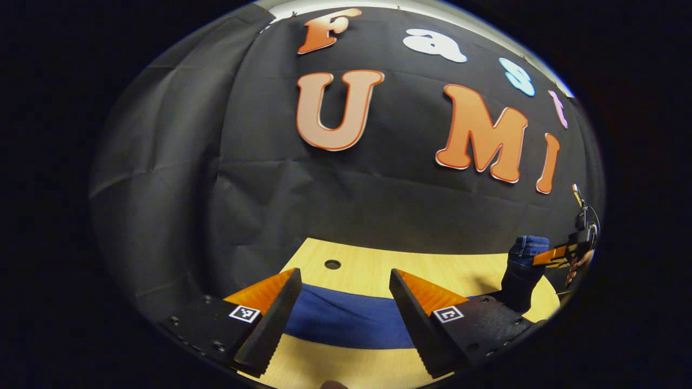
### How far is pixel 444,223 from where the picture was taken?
562 millimetres

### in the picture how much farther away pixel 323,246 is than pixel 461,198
160 millimetres

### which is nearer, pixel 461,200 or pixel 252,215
Pixel 461,200

